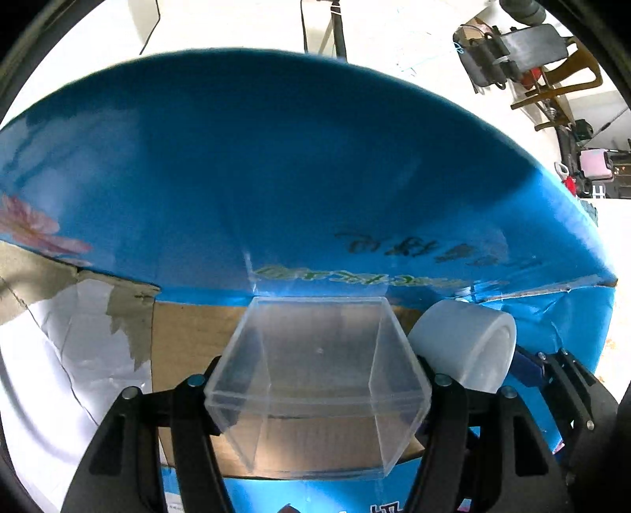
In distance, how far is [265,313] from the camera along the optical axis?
0.125 m

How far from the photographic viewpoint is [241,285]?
0.109 meters

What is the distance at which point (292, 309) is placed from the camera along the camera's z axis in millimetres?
125

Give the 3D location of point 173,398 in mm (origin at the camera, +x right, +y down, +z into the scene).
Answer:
(-52, 46, 66)

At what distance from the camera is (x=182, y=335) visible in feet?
0.435

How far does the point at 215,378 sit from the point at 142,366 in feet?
0.315

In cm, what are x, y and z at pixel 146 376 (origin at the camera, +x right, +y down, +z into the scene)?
(-11.8, 7.4, 12.3)

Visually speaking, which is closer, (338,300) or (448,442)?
(448,442)

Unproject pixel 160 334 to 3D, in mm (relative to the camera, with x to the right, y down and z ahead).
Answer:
(-103, 43, 130)

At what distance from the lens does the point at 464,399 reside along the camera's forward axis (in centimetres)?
6.3

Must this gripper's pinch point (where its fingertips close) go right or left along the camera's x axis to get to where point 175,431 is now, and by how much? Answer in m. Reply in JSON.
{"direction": "left", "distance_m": 0.042}

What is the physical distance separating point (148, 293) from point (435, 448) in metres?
0.152

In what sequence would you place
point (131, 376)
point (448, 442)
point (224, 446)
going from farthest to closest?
point (224, 446)
point (131, 376)
point (448, 442)

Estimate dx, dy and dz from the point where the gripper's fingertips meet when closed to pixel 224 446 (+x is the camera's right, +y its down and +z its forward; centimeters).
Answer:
(-7.3, 10.4, 1.0)

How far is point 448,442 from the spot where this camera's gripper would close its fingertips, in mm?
92

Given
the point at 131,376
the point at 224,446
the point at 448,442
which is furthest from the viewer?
the point at 224,446

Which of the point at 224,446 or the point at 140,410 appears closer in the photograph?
the point at 140,410

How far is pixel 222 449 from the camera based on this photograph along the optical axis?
0.140m

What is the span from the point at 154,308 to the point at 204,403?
87 mm

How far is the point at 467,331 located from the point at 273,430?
0.477ft

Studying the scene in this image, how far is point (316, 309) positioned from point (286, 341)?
26 mm

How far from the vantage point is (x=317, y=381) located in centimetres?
13.9

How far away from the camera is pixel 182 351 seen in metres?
0.132

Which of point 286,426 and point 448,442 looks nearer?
point 448,442

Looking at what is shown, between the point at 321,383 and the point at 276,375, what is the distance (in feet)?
0.094

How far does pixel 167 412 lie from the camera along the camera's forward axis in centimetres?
6.3
